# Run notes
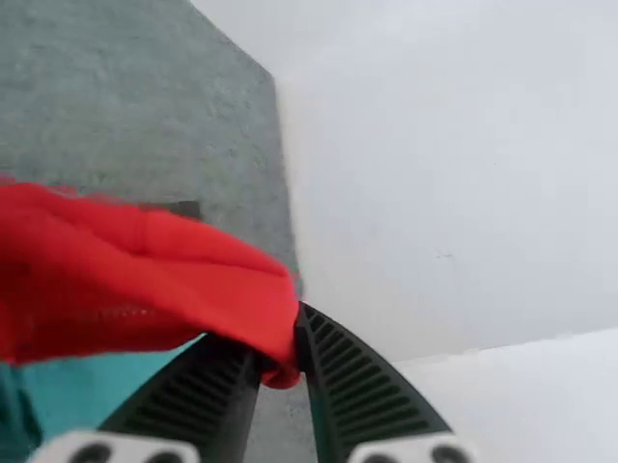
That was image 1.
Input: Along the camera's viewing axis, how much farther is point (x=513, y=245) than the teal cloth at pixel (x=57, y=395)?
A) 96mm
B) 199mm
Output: B
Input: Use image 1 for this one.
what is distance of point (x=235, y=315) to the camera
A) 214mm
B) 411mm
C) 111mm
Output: C
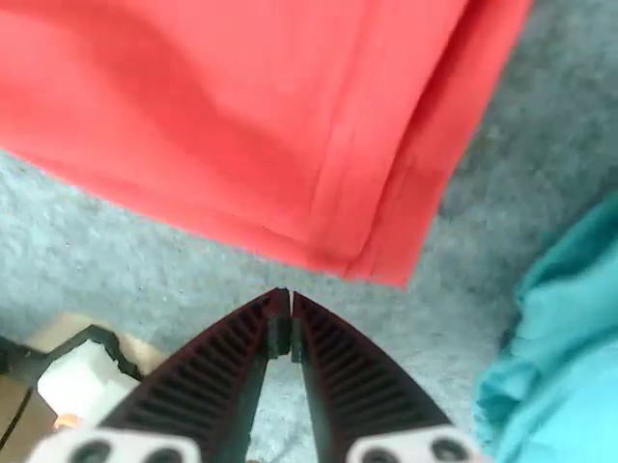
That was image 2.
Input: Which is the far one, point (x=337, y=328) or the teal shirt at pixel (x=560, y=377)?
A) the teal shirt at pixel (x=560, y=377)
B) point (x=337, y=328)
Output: A
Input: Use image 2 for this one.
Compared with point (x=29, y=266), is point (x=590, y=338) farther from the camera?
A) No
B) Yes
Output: A
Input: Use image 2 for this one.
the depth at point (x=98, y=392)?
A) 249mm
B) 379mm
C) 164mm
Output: A
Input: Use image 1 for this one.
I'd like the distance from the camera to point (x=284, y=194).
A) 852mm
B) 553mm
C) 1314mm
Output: B
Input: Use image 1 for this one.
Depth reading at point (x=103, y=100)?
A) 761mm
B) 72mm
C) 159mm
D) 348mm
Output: D
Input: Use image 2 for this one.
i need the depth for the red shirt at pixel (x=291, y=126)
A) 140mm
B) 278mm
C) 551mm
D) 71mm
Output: A
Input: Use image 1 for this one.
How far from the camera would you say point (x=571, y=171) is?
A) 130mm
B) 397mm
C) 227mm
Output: B
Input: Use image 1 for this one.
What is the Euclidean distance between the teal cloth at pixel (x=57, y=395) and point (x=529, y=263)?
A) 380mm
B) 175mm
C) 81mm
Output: A
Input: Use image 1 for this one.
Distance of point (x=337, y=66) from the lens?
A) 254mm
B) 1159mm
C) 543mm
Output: C
